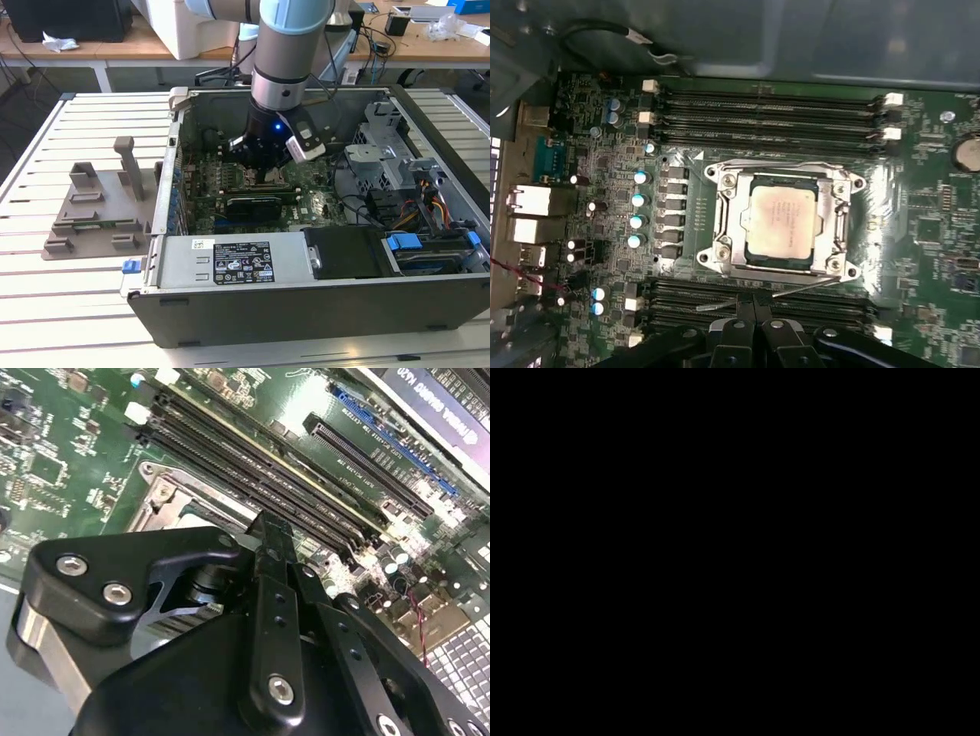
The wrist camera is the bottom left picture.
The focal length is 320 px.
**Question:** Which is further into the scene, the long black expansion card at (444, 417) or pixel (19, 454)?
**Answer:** The more distant is pixel (19, 454).

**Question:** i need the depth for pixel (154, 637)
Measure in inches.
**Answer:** It's roughly 9.8 inches from the lens.

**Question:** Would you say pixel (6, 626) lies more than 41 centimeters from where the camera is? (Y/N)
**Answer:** N

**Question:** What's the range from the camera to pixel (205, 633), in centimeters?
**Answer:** It's about 8.0 centimeters away.

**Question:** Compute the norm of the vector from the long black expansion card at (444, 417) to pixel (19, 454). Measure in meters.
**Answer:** 0.193 meters

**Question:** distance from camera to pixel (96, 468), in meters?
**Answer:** Somewhere near 0.173 meters.

